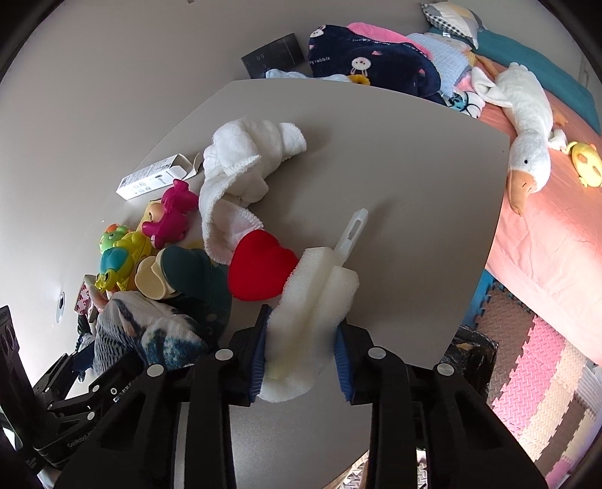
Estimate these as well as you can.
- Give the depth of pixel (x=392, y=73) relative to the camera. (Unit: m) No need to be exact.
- around 0.31 m
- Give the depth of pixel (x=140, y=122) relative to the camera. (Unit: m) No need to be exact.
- around 0.29 m
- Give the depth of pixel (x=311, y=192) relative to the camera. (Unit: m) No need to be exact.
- around 0.18 m
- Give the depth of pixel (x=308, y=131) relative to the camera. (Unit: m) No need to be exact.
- around 0.21 m
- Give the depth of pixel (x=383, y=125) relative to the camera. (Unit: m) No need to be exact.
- around 0.19 m
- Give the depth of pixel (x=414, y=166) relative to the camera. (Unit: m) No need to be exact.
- around 0.16 m
